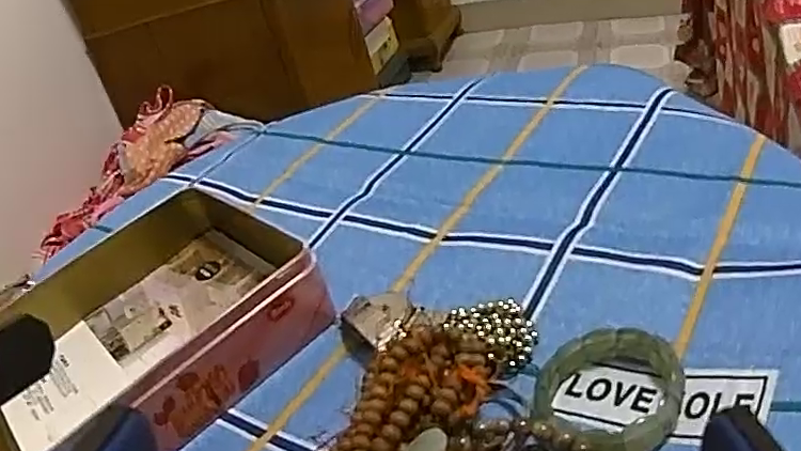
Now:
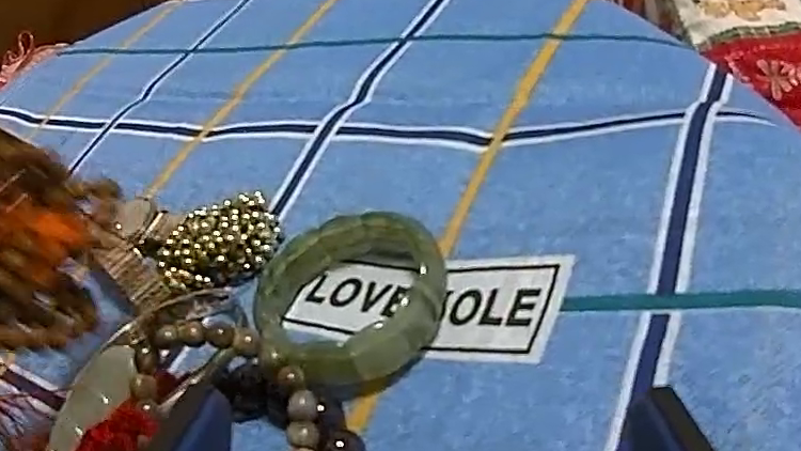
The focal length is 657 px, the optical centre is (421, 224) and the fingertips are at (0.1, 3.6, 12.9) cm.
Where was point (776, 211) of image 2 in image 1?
out of view
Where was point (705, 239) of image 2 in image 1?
out of view
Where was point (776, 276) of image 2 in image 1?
out of view
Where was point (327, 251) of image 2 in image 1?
[584, 356]
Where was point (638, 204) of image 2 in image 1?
out of view
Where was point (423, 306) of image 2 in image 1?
[674, 406]
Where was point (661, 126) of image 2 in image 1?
out of view
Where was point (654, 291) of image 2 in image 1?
out of view
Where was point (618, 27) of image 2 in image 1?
[790, 173]
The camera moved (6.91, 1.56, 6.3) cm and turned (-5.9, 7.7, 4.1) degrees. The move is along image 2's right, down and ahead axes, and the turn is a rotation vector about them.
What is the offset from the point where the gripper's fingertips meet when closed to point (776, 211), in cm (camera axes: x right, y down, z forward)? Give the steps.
Same point in image 1: out of view, so can't triangulate
Estimated depth ≈ 16.6 cm
Right of the camera ≈ 10.0 cm
Down from the camera ≈ -0.4 cm
From the fingertips = (right, down, depth) − fingertips = (10.0, -0.4, 16.6) − (0.1, 3.6, 12.9) = (9.9, -4.0, 3.7) cm
Between the fingers? no
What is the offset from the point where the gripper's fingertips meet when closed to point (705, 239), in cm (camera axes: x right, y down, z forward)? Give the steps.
Same point in image 1: out of view, so can't triangulate
Estimated depth ≈ 17.1 cm
Right of the camera ≈ 7.9 cm
Down from the camera ≈ 0.4 cm
From the fingertips = (right, down, depth) − fingertips = (7.9, 0.4, 17.1) − (0.1, 3.6, 12.9) = (7.8, -3.2, 4.2) cm
Between the fingers? no
